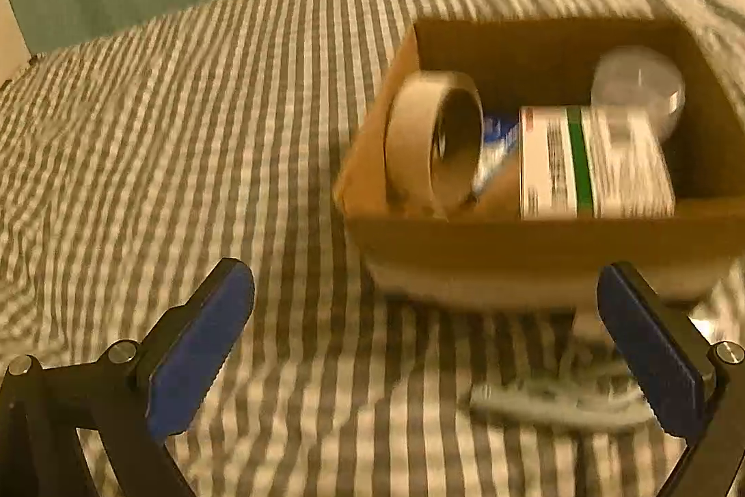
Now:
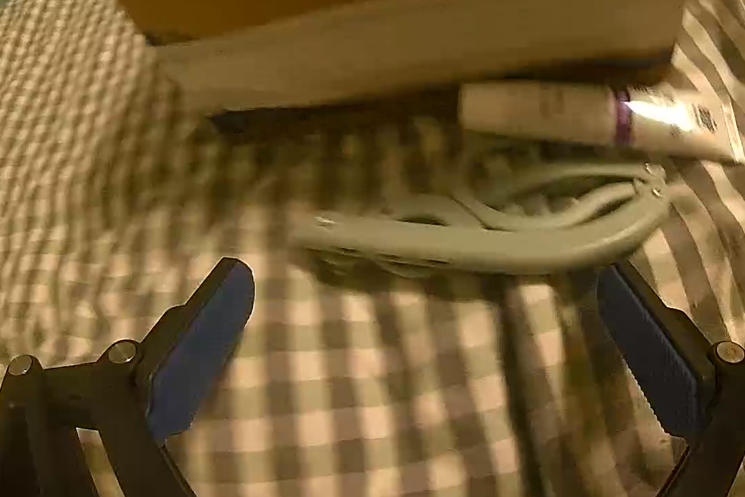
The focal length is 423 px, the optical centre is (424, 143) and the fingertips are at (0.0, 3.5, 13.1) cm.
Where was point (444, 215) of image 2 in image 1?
[555, 390]
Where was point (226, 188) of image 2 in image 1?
[400, 349]
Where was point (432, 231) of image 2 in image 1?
[554, 408]
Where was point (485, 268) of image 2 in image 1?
[575, 426]
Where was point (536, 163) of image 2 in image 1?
[609, 359]
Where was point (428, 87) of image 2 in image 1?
[554, 311]
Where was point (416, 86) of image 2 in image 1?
[547, 310]
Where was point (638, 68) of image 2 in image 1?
[688, 303]
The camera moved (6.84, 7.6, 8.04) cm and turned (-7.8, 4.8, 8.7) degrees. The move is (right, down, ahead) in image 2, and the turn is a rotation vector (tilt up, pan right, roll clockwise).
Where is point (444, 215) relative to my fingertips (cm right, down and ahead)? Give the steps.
Same point in image 1: (555, 390)
Lens distortion: too large to triangulate
Depth ≈ 13.2 cm
Right of the camera = (x - centre x) * depth / focal length = (444 - 424) * 13.2 / 423 = 0.6 cm
Down from the camera = (y - centre y) * depth / focal length = (215 - 143) * 13.2 / 423 = 2.2 cm
From the fingertips = (right, down, depth) - fingertips = (0.6, 2.2, 13.2) - (0.0, 3.5, 13.1) = (0.6, -1.3, 0.1) cm
Between the fingers? maybe
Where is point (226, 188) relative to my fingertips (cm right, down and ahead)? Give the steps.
Same point in image 1: (400, 349)
Lens distortion: too large to triangulate
Depth ≈ 16.6 cm
Right of the camera ≈ -8.5 cm
Down from the camera ≈ 1.9 cm
From the fingertips = (right, down, depth) - fingertips = (-8.5, 1.9, 16.6) - (0.0, 3.5, 13.1) = (-8.5, -1.6, 3.5) cm
Between the fingers? no
